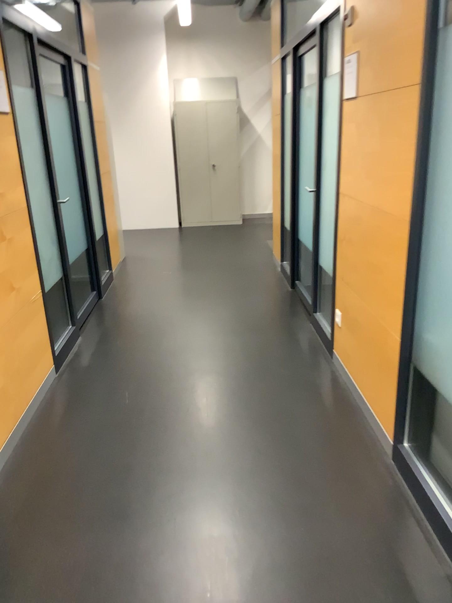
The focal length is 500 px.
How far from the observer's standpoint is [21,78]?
2.73m

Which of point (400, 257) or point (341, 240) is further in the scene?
point (341, 240)

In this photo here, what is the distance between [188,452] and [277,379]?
0.87 m

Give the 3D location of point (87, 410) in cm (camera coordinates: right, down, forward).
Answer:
(-77, 64, 277)

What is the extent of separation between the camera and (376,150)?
222cm

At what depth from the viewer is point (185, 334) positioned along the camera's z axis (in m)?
3.76

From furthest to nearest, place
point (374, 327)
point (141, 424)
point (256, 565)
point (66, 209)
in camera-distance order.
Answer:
point (66, 209) → point (141, 424) → point (374, 327) → point (256, 565)

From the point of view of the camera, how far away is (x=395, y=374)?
2172 mm

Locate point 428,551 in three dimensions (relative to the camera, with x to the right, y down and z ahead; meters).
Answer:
(0.72, 0.91, 1.77)

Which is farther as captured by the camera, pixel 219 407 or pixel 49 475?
pixel 219 407

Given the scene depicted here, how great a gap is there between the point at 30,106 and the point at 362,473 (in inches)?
105

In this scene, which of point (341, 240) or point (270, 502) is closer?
point (270, 502)

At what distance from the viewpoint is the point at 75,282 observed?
3.94 metres

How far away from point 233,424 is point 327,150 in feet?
6.19

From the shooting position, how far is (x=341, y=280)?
2.96 m

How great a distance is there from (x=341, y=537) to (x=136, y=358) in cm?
193

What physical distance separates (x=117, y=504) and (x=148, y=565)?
1.15 feet

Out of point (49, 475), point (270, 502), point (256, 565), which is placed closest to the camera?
point (256, 565)

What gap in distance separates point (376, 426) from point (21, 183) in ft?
7.39

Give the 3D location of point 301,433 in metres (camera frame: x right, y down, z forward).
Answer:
(0.38, 0.69, 2.50)

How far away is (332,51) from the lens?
9.96 feet

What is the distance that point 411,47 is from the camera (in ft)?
6.03

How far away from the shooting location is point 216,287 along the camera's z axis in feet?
15.8
